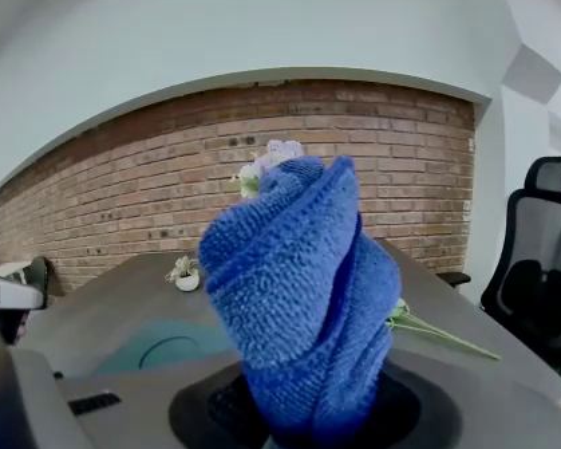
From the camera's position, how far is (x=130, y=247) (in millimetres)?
963

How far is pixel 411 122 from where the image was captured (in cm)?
72.6

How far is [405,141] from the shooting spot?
0.74 m

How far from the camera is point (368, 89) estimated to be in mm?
725

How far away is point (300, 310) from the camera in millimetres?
49

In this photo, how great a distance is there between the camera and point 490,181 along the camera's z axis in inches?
24.21

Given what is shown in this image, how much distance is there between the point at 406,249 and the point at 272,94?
0.90 m

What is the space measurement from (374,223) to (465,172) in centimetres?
54.7

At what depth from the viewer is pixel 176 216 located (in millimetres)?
907

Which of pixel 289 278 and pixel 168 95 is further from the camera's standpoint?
pixel 168 95

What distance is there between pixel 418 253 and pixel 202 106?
46.58 inches

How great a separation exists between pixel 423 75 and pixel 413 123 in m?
0.21

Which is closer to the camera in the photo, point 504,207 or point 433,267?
point 504,207

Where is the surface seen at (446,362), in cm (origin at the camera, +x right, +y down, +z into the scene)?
(23.0, 19.6, 18.8)

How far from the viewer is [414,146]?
742mm

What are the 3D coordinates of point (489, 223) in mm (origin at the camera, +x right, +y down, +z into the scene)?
(941, -29, 631)

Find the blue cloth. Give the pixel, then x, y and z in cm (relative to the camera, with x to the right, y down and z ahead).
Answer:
[305, 288], at (0.6, 1.7, 5.0)
